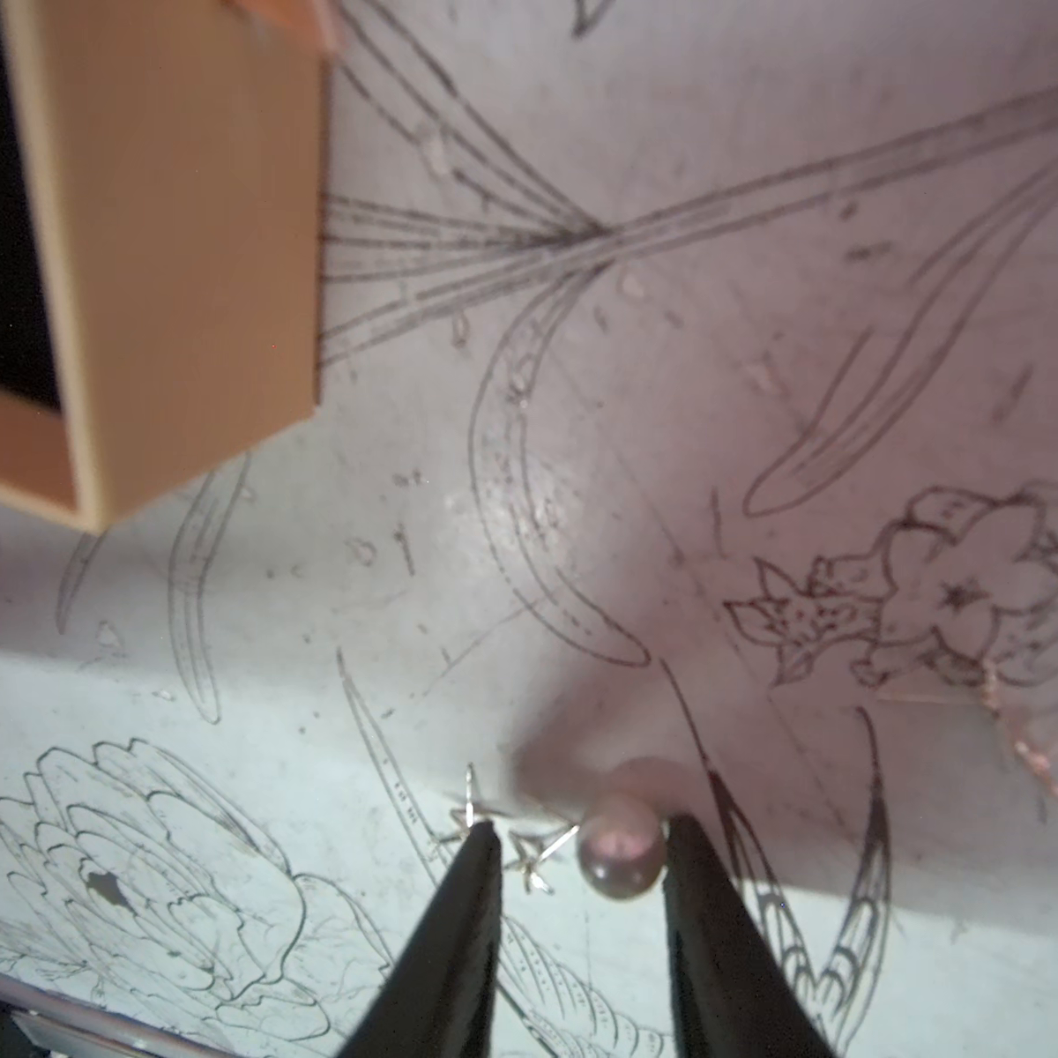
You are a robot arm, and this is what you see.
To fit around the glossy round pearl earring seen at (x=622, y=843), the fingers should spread 0.014 meters.
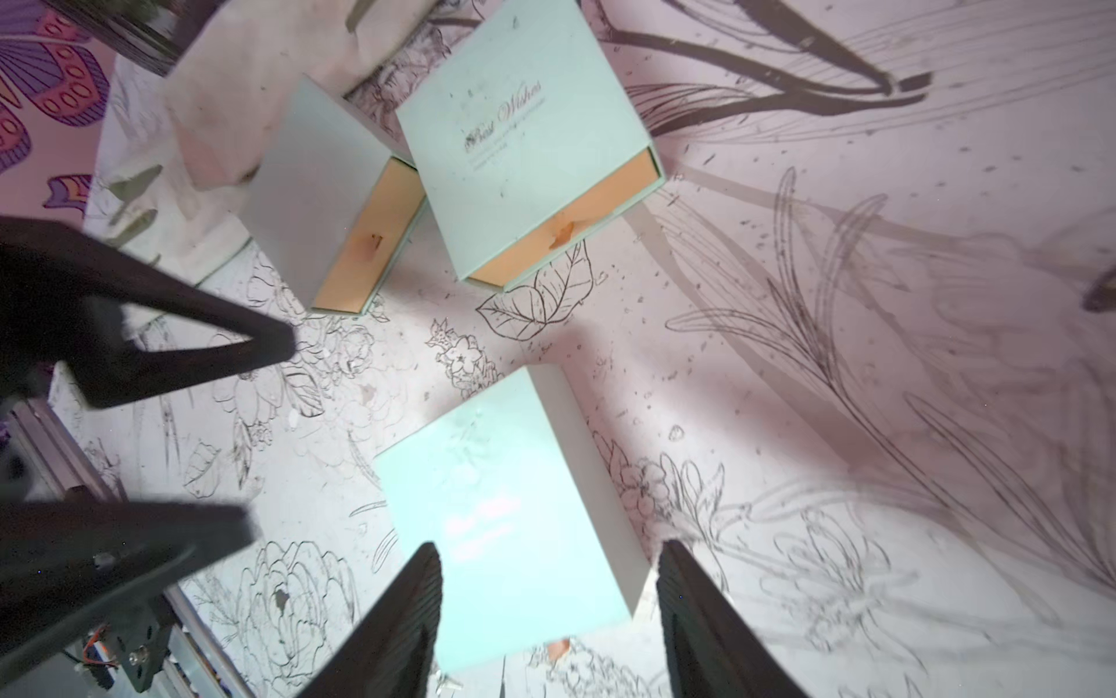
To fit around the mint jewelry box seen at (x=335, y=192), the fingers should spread 0.095 meters.
